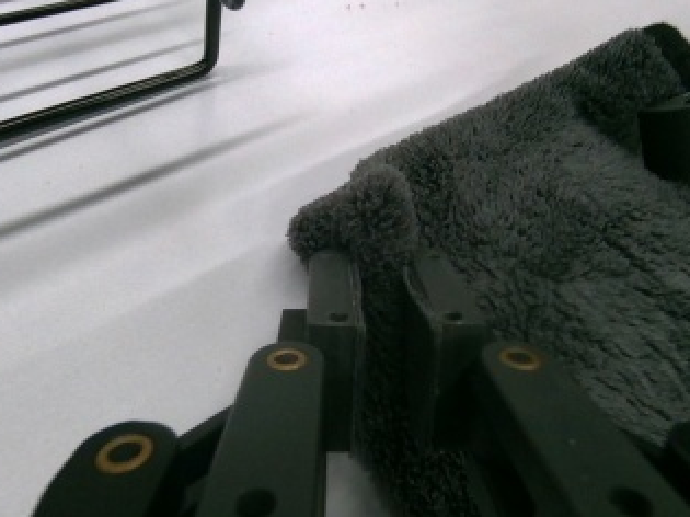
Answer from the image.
Q: Of the surface at column 515, row 209 and the surface at column 673, row 73, which sits deeper in the scene?
A: surface at column 673, row 73
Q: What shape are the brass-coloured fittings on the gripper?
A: Round, like rings
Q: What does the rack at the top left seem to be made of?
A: It seems to be made of metal wire with a dark finish.
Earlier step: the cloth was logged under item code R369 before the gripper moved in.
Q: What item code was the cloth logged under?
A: The cloth was logged under item code R369.
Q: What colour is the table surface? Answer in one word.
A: White
